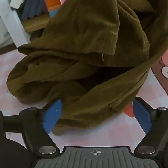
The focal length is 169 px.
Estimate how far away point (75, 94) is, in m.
0.19
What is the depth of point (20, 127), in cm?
8.2
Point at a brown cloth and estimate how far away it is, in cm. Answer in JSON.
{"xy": [97, 44], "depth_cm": 16.3}
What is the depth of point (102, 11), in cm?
15.8
